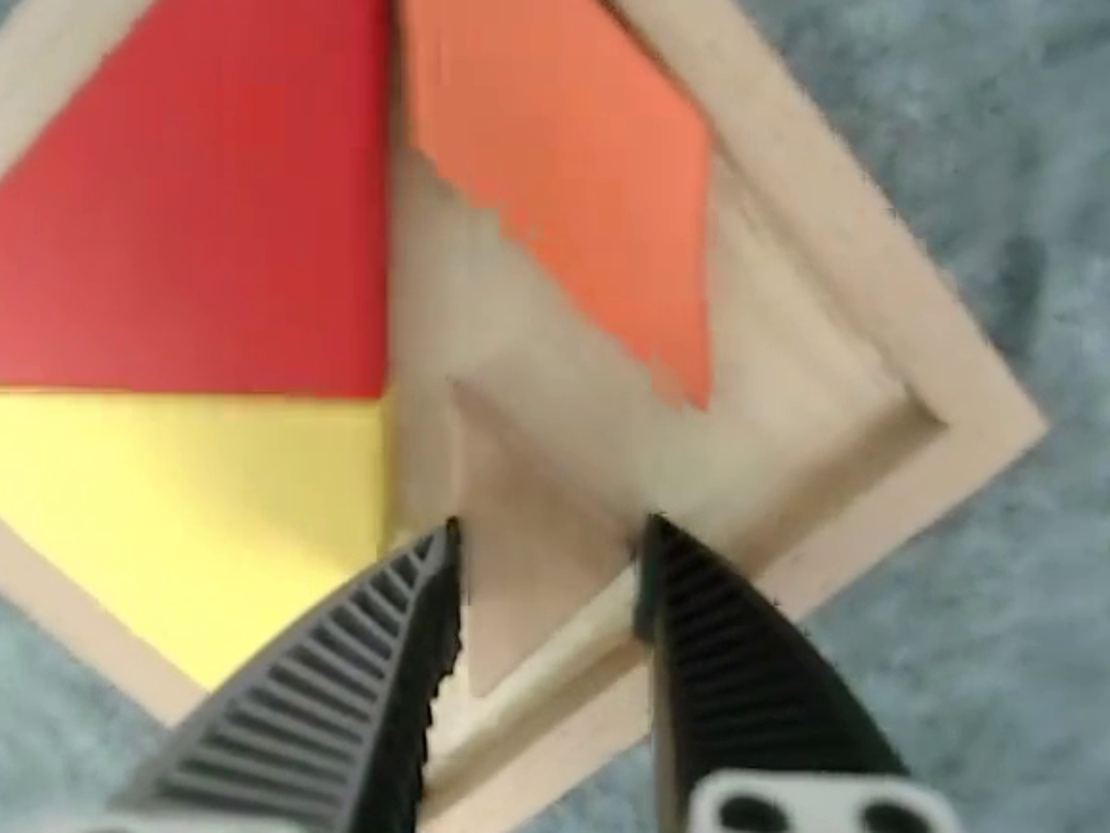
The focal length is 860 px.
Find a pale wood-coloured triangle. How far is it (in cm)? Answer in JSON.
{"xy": [524, 518], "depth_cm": 12.8}
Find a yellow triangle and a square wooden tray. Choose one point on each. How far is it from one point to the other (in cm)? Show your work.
Yellow triangle: at (178, 497), depth ≈ 12.0 cm
Square wooden tray: at (849, 337), depth ≈ 11.5 cm
Gap across the image ≈ 9.4 cm
Depth gap = 12.0 − 11.5 = 0.5 cm
Distance = √(gap across the image² + depth gap²) = √(9.4² + 0.5²) = 9.4 cm
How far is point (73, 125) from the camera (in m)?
0.10
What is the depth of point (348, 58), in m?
0.10
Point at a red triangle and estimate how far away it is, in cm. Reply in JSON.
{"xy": [199, 193], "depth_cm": 10.7}
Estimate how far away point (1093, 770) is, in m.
0.14
